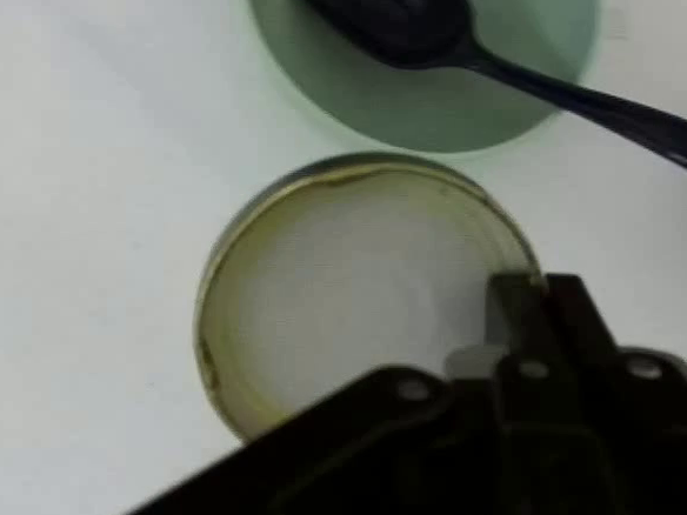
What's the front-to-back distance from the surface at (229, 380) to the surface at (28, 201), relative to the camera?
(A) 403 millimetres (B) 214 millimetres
B
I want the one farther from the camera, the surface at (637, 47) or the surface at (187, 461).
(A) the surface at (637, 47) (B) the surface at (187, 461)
A
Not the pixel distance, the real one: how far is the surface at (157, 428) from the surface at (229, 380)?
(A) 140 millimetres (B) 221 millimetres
B
